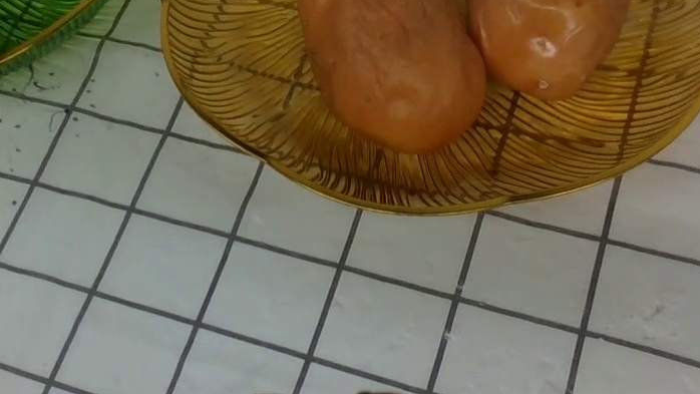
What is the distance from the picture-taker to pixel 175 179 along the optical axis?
15.62 inches

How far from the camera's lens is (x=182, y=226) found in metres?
0.39

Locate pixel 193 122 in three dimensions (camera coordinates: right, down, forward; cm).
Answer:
(-7.1, -3.4, 41.0)

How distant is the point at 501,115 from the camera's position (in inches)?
15.65

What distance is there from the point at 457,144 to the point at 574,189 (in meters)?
0.06

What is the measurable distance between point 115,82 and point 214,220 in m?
0.09

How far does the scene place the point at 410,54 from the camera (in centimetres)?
34.8

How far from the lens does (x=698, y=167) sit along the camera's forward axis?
382 mm

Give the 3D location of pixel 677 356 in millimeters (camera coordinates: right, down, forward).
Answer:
(122, 60, 347)

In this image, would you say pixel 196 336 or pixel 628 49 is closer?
pixel 196 336

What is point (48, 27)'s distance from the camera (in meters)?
0.39

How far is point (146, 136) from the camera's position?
408 mm

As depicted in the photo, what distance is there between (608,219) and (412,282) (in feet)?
0.27

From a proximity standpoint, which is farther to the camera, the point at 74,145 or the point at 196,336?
the point at 74,145

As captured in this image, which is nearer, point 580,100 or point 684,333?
point 684,333

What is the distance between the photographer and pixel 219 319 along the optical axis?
1.199ft

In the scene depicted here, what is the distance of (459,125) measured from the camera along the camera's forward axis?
363mm

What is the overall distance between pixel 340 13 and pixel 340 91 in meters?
0.03

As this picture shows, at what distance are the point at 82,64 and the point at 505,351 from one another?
236mm

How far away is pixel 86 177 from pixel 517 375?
203 mm

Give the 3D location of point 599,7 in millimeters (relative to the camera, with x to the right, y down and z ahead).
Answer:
(93, -71, 353)
